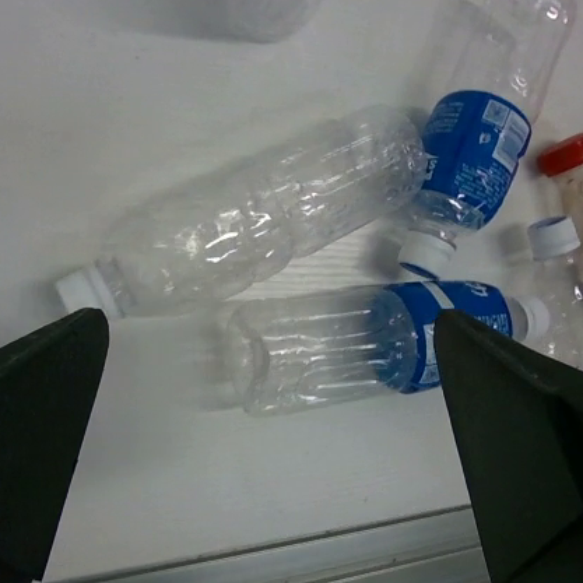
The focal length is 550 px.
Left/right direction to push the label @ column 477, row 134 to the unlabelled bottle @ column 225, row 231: left.
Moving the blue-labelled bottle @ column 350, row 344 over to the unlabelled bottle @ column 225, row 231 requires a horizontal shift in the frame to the left.
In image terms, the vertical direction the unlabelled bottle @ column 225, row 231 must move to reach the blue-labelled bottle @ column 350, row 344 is down.
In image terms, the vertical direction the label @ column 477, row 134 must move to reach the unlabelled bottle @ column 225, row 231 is down.
